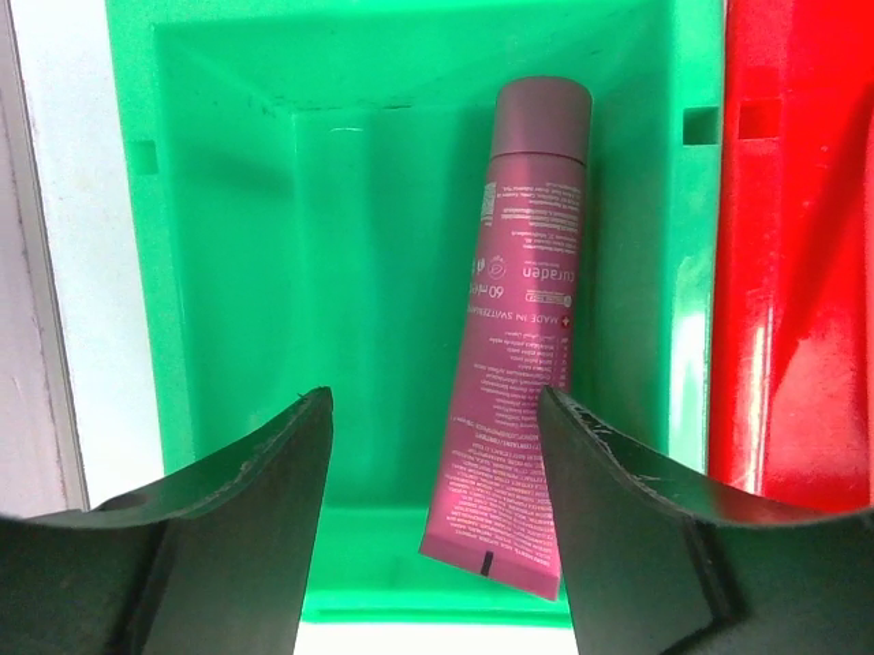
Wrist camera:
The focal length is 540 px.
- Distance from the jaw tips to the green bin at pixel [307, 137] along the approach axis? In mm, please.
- Looks like 84 mm.
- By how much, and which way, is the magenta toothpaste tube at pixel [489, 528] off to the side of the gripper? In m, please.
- 0.016 m right or so.
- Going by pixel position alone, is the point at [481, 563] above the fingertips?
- No.
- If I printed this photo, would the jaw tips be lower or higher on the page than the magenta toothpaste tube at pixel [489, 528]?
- The jaw tips are higher in the photo.
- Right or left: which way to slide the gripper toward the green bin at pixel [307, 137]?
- Left, as far as I can tell.
